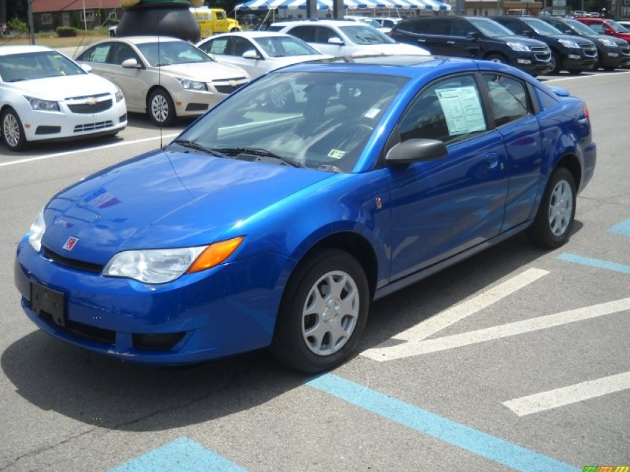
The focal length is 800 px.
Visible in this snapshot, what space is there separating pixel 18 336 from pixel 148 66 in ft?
33.5

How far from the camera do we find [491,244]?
18.3ft

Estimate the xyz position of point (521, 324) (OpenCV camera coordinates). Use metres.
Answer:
(1.28, 0.55, 4.97)

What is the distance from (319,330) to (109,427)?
1.15m

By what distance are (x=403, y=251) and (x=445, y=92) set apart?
1195 millimetres

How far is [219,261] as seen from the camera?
3.74m

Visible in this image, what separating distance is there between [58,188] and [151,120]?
562 centimetres

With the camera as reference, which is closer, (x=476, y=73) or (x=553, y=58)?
(x=476, y=73)

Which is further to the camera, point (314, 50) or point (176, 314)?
point (314, 50)

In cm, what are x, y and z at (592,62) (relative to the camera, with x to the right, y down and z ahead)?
(877, -549, 2550)

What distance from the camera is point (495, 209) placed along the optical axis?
17.9 feet

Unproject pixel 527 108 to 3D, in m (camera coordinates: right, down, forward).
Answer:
(1.60, -0.96, 6.06)

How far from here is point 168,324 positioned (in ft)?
12.0

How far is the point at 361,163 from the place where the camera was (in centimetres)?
449

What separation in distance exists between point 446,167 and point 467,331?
3.32 feet

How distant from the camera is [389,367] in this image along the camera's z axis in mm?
4351

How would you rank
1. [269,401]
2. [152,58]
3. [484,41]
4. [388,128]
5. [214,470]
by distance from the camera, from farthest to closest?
[484,41], [152,58], [388,128], [269,401], [214,470]

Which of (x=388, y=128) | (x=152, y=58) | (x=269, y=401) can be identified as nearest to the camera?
(x=269, y=401)

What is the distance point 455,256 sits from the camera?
5201 mm

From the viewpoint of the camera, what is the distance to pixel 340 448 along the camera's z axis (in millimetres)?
3522

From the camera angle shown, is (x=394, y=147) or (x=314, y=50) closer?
(x=394, y=147)

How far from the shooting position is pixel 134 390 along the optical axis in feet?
13.4

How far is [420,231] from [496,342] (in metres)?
0.79
